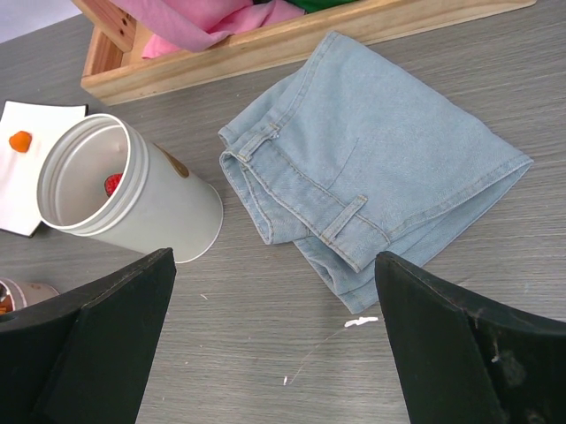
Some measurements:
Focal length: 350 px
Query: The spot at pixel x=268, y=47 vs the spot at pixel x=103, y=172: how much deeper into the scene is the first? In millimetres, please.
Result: 60mm.
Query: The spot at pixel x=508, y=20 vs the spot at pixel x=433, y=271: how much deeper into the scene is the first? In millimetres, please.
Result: 47mm.
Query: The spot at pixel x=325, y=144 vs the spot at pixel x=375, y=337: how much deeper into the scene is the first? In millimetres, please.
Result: 54mm.
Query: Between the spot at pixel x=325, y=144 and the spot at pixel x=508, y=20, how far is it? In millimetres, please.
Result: 230mm.
